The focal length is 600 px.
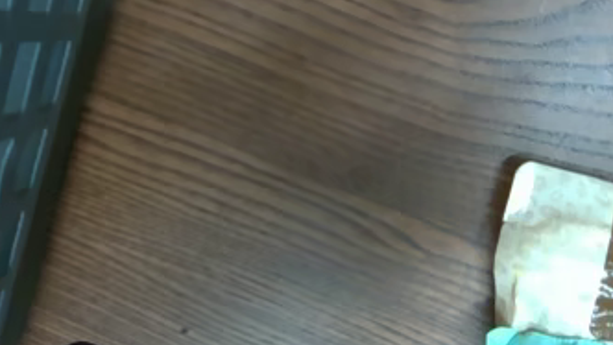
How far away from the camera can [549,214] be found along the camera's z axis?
237 millimetres

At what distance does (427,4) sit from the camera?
25.5 cm

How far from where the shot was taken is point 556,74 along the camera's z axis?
24.7cm

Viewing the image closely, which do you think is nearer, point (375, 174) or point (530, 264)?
point (530, 264)

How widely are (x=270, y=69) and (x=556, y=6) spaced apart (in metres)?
0.129

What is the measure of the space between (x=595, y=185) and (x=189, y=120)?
183 millimetres

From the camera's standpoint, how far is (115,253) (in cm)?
31.0

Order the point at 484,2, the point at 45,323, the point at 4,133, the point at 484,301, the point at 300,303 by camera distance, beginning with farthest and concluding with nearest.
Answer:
1. the point at 45,323
2. the point at 300,303
3. the point at 484,301
4. the point at 484,2
5. the point at 4,133

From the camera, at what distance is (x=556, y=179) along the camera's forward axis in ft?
0.782

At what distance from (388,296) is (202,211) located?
0.318ft

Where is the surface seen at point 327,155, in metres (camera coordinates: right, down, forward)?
(0.011, -0.008, 0.277)

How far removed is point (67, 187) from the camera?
0.308 m

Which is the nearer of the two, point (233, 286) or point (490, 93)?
point (490, 93)

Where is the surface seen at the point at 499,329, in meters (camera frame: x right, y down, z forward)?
(0.083, 0.067, 0.248)

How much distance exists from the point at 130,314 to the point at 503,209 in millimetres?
190

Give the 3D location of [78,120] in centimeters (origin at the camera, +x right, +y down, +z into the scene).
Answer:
(-10.4, -2.4, 29.8)

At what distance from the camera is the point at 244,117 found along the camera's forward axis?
28.2 centimetres

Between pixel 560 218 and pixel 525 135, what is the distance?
1.63 inches

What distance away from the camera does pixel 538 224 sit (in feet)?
0.780

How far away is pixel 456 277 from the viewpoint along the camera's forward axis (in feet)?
0.898

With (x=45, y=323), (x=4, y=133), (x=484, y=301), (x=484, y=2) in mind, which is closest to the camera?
(x=4, y=133)
